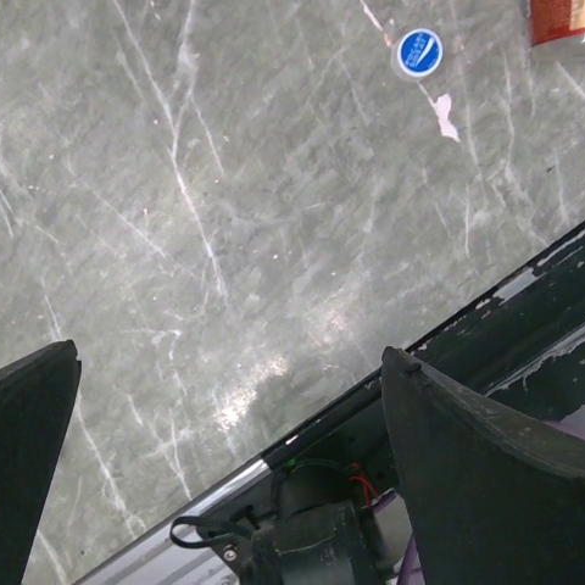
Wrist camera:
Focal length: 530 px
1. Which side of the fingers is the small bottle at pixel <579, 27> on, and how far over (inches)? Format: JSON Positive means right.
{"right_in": 7.6}
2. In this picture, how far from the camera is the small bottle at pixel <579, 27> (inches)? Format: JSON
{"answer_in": 11.8}
